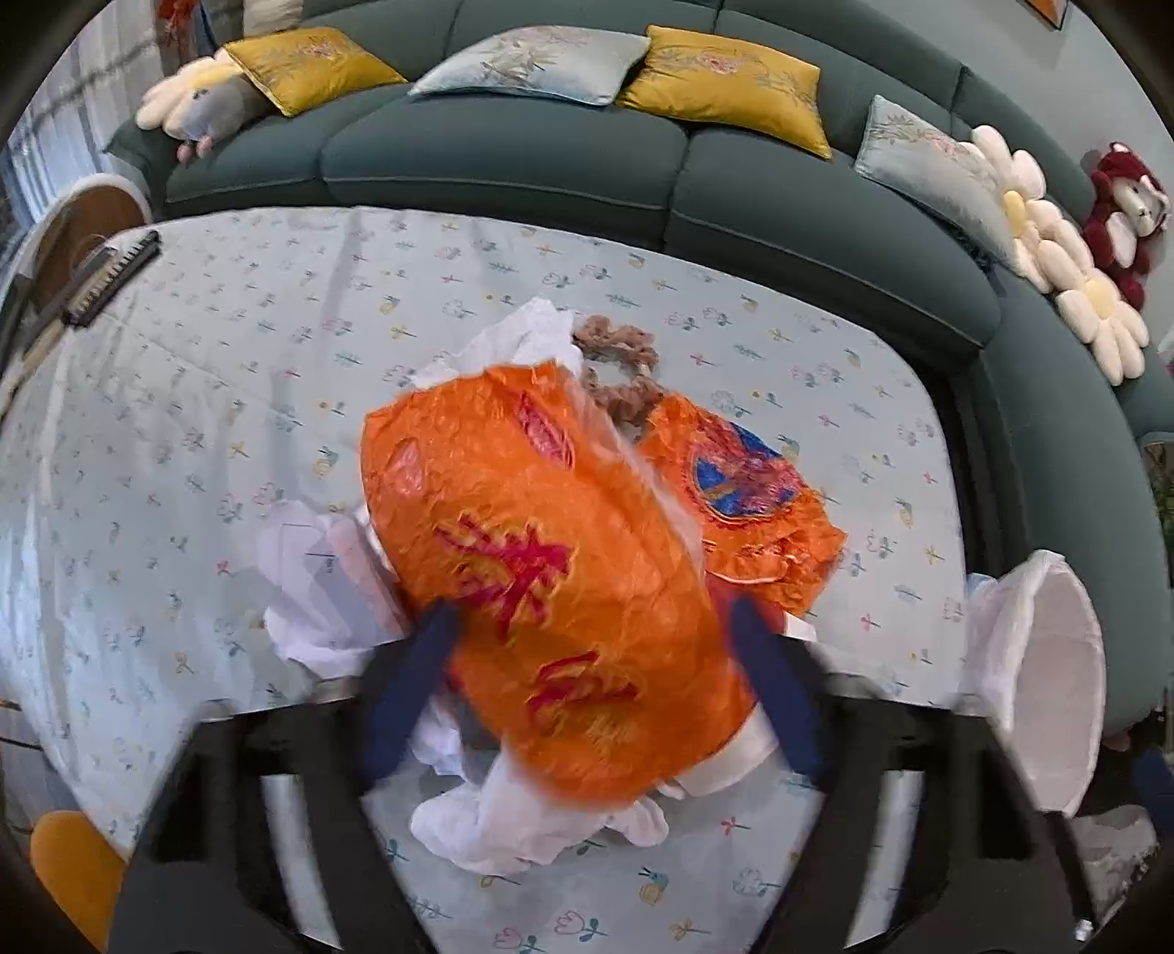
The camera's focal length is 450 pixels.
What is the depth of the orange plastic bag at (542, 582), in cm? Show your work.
Real size ≈ 6.0 cm
Opposite edges: (465, 628), (665, 511)
Size in the image = √((665 - 465)² + (628 - 511)²) = 232 px
Depth = focal length · real size / size in the image = 450 · 6.0 / 232 = 11.6 cm
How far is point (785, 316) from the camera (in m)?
0.330
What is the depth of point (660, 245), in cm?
72.6
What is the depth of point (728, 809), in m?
0.164
